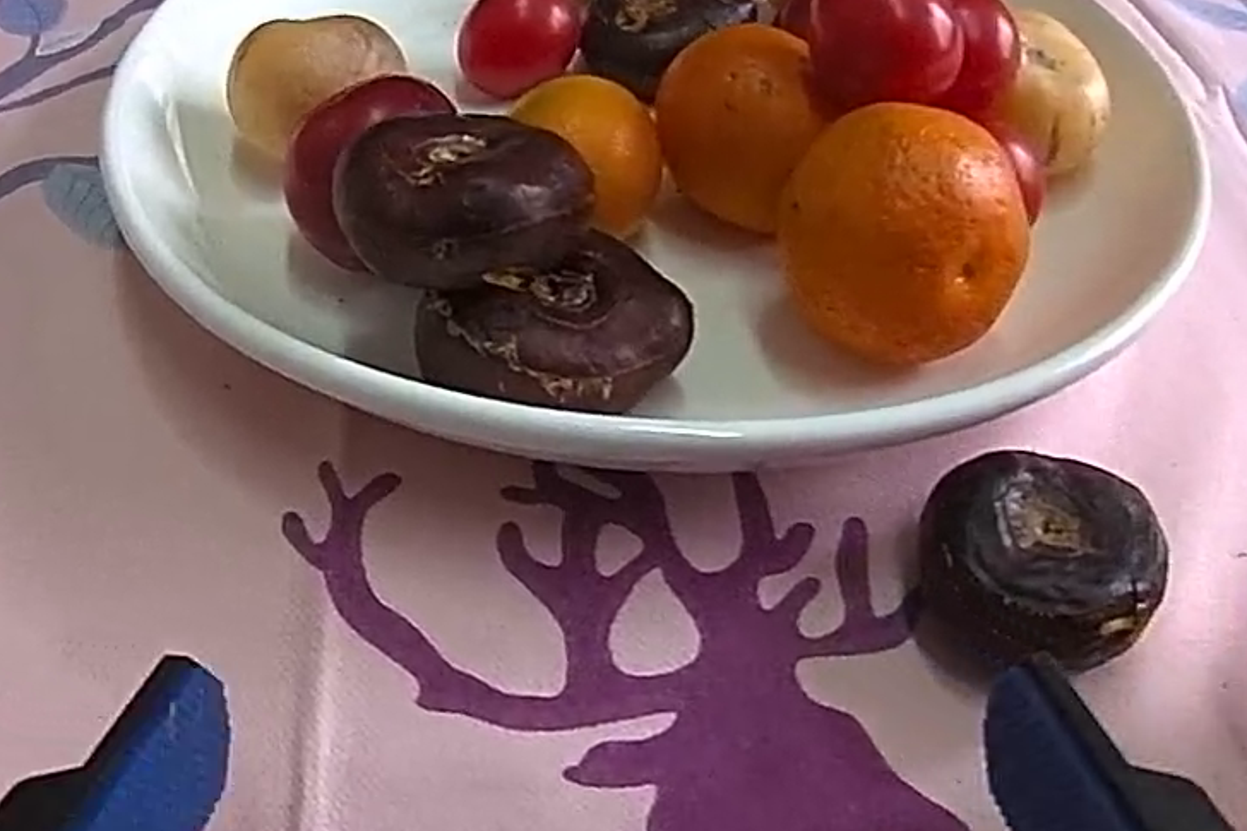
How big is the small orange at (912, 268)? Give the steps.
Real size ≈ 4.5 cm
Opposite edges: (870, 105), (936, 358)
Size in pixels = √((936 - 870)² + (358 - 105)²) = 261 px
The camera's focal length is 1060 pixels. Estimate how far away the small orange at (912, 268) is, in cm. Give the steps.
Distance from the camera = focal length × real size / size in pixels = 1060 × 4.5 / 261 = 18.3 cm
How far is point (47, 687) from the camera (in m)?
0.151
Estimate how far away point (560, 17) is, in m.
0.249
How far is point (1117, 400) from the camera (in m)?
0.202
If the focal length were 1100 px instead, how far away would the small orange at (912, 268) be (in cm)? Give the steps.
Distance from the camera = focal length × real size / size in pixels = 1100 × 4.5 / 261 = 19.0 cm
